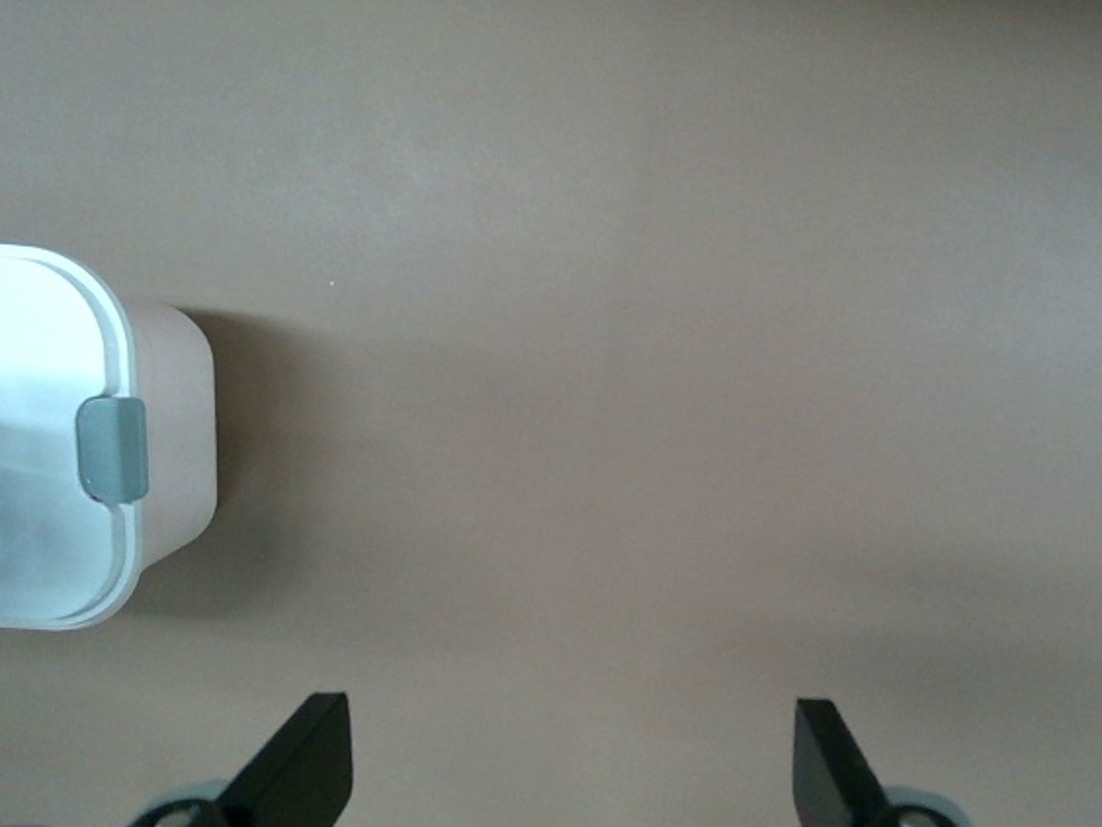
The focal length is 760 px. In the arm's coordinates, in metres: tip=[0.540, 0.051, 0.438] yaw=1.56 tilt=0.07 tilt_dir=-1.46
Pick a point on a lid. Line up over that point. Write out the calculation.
Lid: pixel (71, 411)
Where the gripper would land: (648, 449)
Offset right in the picture ≈ -0.344 m
Offset up in the picture ≈ 0.046 m
Picture right, in the arm's axes = (cos(yaw), sin(yaw)) = (cos(1.56), sin(1.56)) = (0.011, 1.000)
Picture up, in the arm's axes = (-sin(yaw), cos(yaw)) = (-1.000, 0.011)
Move = offset right · picture right + offset up · picture up = -0.344 · (0.011, 1.000) + 0.046 · (-1.000, 0.011) = (-0.050, -0.343) m
New position = tip + move = (0.540, 0.051) + (-0.050, -0.343) = (0.490, -0.292) m
Length of the move = √((-0.050)² + (-0.343)²) = 0.347 m
Lined up before the move (within 0.02 m)? 0.347 ≥ 0.02, so no
